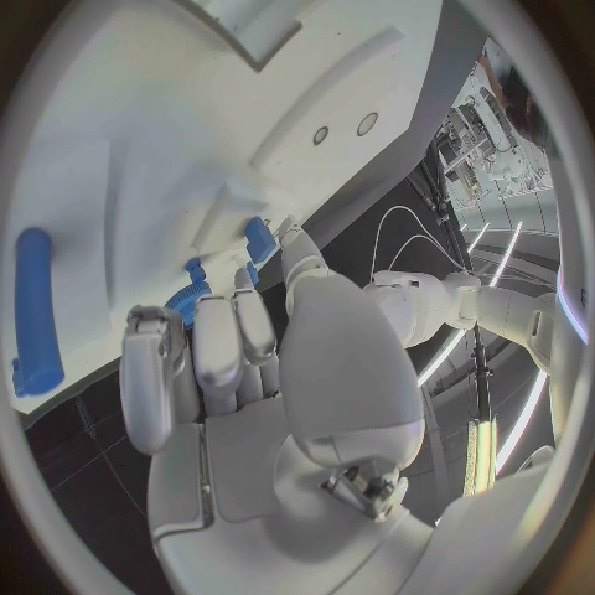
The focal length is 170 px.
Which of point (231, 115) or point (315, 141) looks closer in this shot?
point (231, 115)

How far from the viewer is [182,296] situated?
15.6 centimetres

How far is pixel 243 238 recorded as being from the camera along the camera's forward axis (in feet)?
0.493

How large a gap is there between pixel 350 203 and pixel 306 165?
251 mm

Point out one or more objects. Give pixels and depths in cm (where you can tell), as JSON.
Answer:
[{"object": "blue peg", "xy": [39, 330]}, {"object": "blue gear", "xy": [191, 296], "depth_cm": 16.1}]

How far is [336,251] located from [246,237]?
0.559 metres

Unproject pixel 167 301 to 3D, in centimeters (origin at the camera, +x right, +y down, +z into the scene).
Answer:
(-13.2, 0.4, 15.0)

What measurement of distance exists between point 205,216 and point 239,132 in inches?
2.08

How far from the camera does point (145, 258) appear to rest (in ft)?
0.275

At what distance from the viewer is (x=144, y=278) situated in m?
0.096

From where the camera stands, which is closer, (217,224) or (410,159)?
(217,224)

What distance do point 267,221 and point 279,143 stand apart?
7.5 centimetres

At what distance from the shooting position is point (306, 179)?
5.26 inches

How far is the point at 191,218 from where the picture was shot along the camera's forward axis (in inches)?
3.64

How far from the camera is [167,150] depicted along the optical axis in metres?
0.048

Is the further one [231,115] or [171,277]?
[171,277]

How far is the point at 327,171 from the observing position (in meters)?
0.143

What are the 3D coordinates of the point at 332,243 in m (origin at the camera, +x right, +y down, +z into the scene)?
(0.165, -0.173, 0.645)
